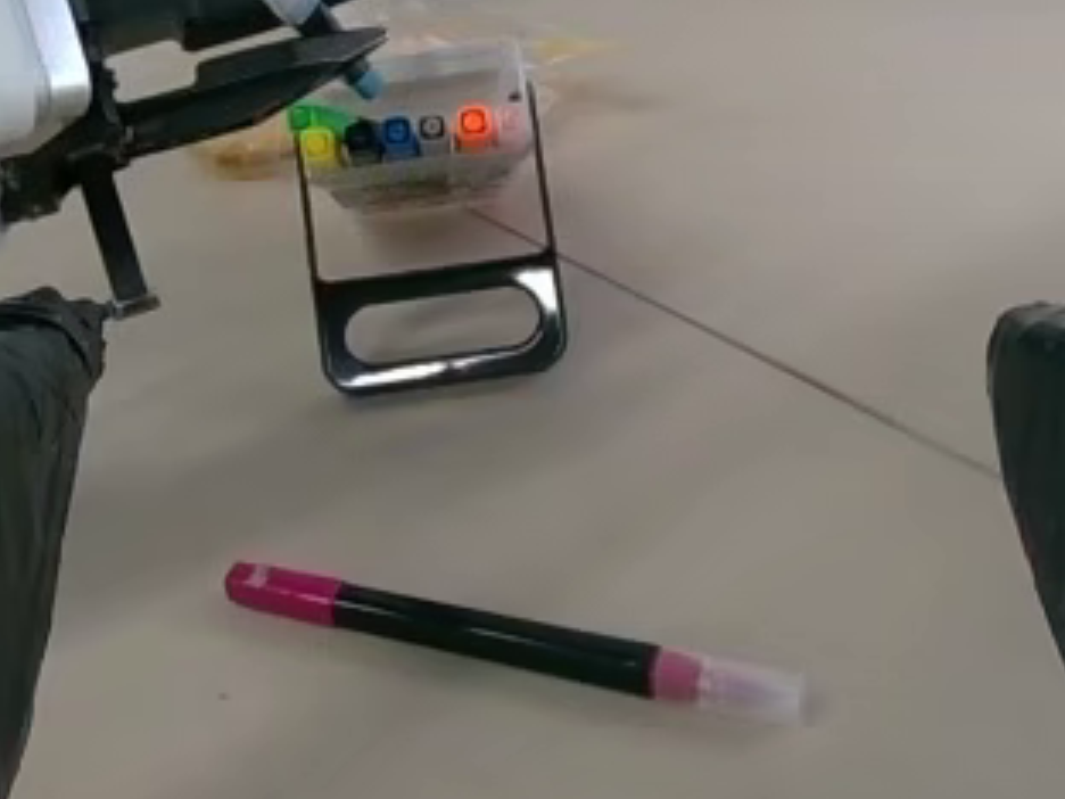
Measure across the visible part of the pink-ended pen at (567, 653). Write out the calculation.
Physical size ≈ 13.9 cm
Edge pixels: (225, 580), (803, 704)
Size in the image = √((803 - 225)² + (704 - 580)²) = 591 px
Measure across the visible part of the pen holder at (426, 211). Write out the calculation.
Physical size ≈ 10.4 cm
Edge pixels: (406, 56), (450, 384)
Size in the image = √((450 - 406)² + (384 - 56)²) = 331 px
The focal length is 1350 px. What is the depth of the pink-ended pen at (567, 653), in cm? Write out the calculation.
Depth = focal length · physical size / size in the image = 1350 · 13.9 / 591 = 31.8 cm
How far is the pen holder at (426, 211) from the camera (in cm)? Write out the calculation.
Depth = focal length · physical size / size in the image = 1350 · 10.4 / 331 = 42.4 cm
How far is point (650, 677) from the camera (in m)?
0.289
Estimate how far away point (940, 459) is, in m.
0.344
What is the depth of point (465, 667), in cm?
30.8
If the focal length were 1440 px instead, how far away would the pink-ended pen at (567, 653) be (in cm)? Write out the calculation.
Depth = focal length · physical size / size in the image = 1440 · 13.9 / 591 = 33.9 cm
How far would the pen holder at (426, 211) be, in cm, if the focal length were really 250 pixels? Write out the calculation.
Depth = focal length · physical size / size in the image = 250 · 10.4 / 331 = 7.9 cm
